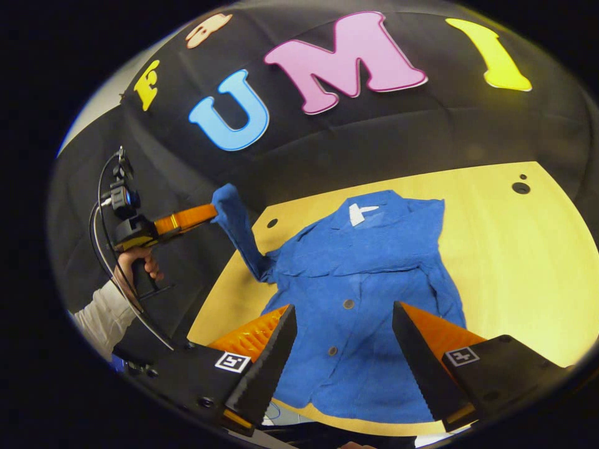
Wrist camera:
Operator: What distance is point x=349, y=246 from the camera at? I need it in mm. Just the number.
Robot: 475
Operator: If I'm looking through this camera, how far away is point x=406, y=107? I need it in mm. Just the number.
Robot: 382
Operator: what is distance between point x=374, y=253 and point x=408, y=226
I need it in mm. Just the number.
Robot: 107
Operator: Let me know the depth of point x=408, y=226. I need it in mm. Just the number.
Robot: 401
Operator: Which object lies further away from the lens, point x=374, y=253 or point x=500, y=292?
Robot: point x=374, y=253
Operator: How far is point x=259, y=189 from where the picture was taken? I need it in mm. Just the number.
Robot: 883
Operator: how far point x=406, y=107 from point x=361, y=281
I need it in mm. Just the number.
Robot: 502
